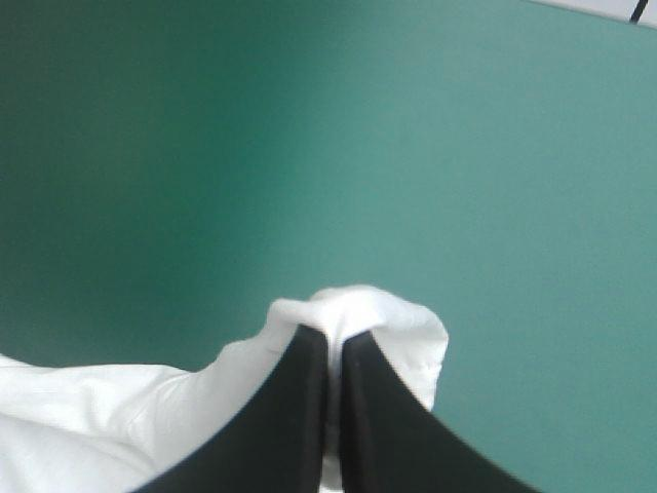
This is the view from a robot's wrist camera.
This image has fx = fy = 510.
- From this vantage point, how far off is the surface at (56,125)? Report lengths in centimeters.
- I'd say 34 centimeters.
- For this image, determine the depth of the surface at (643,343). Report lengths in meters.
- 0.28 meters.
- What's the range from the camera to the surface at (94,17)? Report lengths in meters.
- Maybe 0.37 meters.
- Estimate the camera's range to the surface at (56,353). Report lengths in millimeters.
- Depth: 281 millimeters.
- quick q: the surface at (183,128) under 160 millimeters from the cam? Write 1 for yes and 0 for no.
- 0
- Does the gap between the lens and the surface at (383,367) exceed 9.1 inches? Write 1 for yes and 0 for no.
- 0
